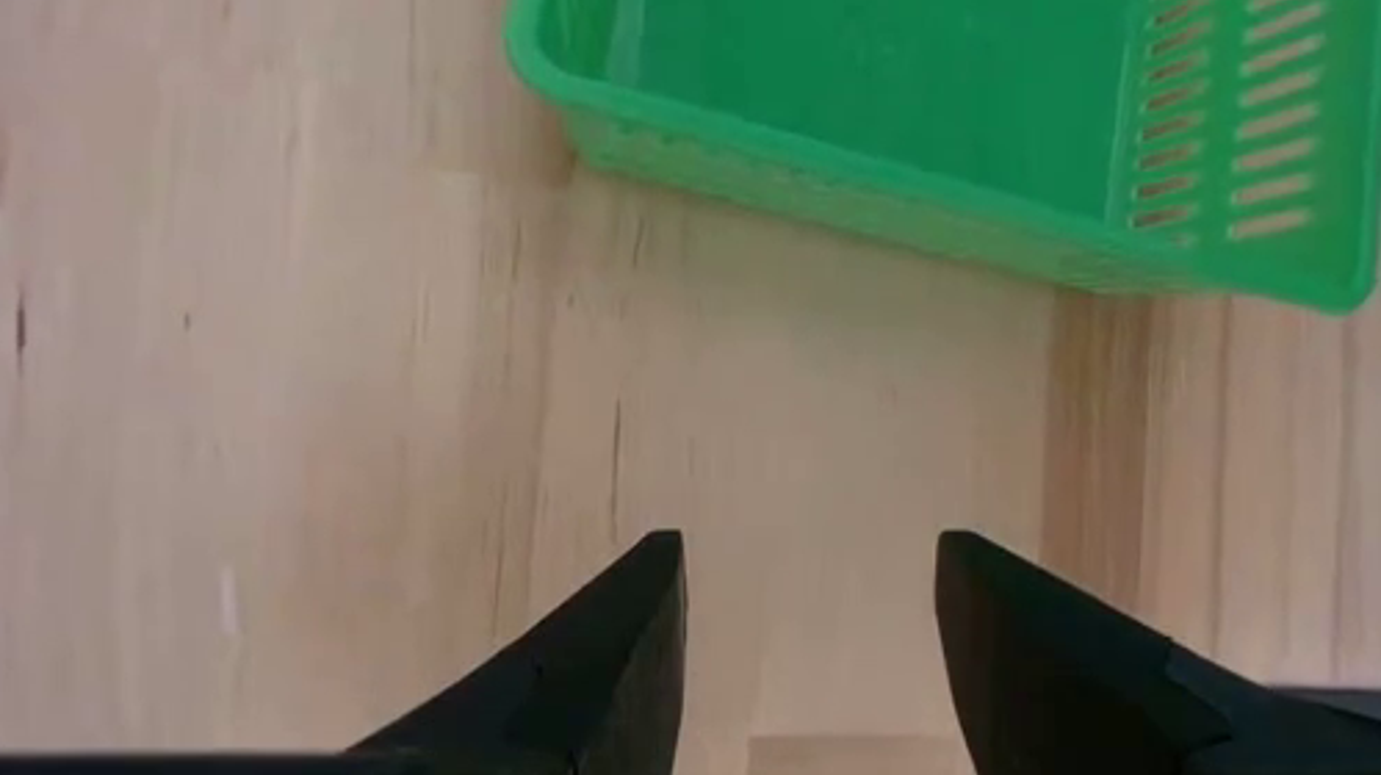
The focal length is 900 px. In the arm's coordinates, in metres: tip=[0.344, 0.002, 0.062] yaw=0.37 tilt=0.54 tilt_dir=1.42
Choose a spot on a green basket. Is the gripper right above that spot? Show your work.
Green basket: at (1050, 89)
Going straight down, the gripper lands at: (690, 535)
Error right in the picture ≈ 0.084 m
Error up in the picture ≈ 0.103 m
Picture right, in the arm's axes = (cos(yaw), sin(yaw)) = (cos(0.37), sin(0.37)) = (0.932, 0.362)
Picture up, in the arm's axes = (-sin(yaw), cos(yaw)) = (-0.362, 0.932)
Move = error right × picture right + error up × picture up = 0.084 × (0.932, 0.362) + 0.103 × (-0.362, 0.932) = (0.041, 0.126) m
Goal = tip + move = (0.344, 0.002) + (0.041, 0.126) = (0.385, 0.128) m
Length of the move = √(0.041² + 0.126²) = 0.133 m
Lined up (within 0.02 m)? 0.133 ≥ 0.02, so no
